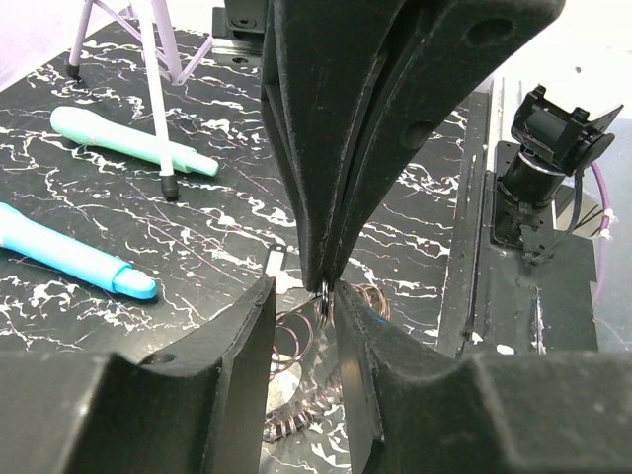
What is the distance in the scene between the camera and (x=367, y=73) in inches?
3.24

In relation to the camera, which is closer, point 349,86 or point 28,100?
point 349,86

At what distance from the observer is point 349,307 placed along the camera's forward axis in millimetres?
109

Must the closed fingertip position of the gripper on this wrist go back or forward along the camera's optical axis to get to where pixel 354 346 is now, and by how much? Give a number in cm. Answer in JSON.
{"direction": "back", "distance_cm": 6.1}

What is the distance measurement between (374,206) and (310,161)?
1.14 inches

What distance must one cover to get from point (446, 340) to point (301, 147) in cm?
33.1

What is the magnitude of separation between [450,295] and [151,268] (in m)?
0.317

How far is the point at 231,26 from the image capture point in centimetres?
12.8

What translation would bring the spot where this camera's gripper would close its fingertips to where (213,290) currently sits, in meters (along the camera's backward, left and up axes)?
(-0.244, 0.095, -0.033)

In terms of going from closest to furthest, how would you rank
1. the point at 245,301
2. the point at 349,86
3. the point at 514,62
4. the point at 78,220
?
the point at 349,86
the point at 245,301
the point at 78,220
the point at 514,62

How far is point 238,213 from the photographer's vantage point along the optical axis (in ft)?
1.506

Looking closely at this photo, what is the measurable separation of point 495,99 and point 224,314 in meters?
0.681

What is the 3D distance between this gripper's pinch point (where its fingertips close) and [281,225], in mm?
305

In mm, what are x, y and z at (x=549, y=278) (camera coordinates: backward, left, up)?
(-420, -264, -43)

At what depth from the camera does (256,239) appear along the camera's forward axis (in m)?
0.436

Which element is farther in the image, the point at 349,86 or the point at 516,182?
the point at 516,182

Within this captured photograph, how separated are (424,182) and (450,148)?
0.090m

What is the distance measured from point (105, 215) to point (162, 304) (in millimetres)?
148

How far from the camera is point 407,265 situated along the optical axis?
0.424m

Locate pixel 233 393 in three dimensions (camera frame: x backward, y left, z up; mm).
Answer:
(-68, 13, -27)

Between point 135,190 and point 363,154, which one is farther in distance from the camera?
point 135,190

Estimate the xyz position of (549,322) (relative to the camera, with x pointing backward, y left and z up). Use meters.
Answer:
(-0.386, -0.243, -0.083)

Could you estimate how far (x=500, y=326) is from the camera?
15.19 inches

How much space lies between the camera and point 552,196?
47.1 centimetres

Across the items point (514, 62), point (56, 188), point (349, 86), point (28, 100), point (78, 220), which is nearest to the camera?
point (349, 86)

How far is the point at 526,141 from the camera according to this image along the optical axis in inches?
16.53

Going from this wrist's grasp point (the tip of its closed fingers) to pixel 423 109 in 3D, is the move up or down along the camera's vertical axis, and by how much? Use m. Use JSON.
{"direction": "up", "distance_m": 0.049}
